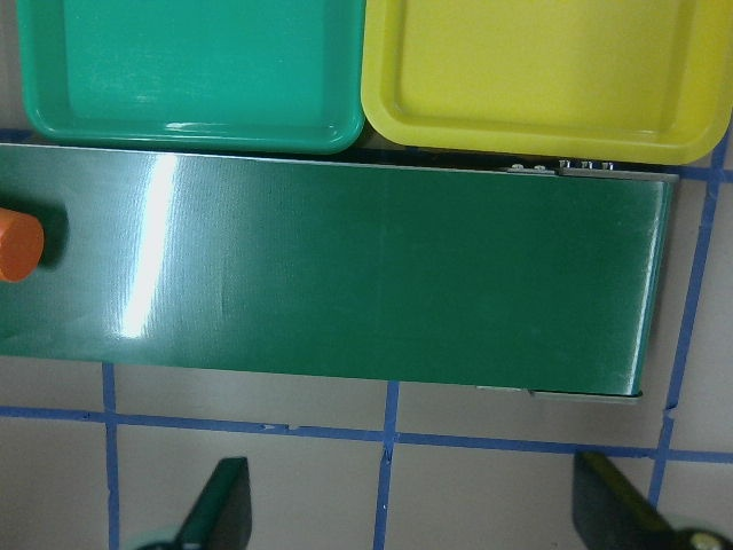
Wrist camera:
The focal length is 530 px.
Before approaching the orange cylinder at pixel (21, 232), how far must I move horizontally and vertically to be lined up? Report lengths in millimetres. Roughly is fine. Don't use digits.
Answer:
left by two hundred forty millimetres / up by sixty-five millimetres
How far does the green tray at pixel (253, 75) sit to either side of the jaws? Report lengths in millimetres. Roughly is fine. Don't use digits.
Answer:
left by one hundred one millimetres
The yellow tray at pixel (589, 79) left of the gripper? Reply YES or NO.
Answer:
NO
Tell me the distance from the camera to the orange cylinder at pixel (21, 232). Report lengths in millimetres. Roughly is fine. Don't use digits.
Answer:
three hundred forty-eight millimetres
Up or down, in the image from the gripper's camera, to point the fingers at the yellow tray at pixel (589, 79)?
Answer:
up
